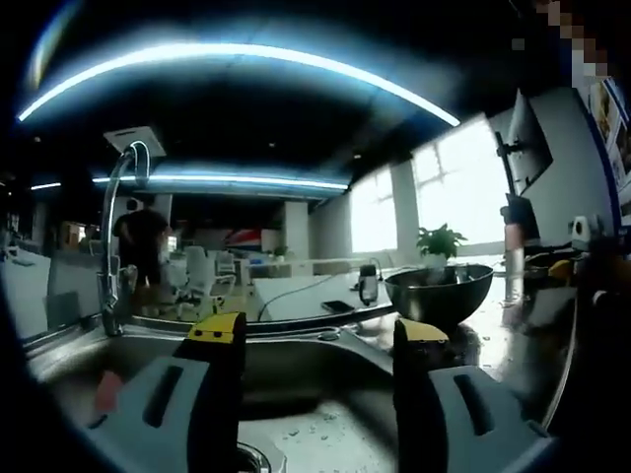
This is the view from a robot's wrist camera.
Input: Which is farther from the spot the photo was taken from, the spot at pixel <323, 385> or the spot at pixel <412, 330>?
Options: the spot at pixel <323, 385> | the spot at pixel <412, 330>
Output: the spot at pixel <323, 385>
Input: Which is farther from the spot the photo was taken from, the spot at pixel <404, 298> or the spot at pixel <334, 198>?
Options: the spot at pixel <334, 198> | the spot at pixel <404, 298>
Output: the spot at pixel <334, 198>
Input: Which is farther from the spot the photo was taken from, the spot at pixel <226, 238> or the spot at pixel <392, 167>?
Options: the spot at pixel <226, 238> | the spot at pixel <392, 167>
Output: the spot at pixel <226, 238>
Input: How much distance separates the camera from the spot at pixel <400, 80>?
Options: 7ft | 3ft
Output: 7ft
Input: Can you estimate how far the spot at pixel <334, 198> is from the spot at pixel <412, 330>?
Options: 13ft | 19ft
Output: 19ft
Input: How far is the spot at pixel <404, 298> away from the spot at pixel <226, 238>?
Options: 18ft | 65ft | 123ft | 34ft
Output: 18ft
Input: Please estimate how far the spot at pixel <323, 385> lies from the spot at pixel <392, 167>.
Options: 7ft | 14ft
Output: 14ft
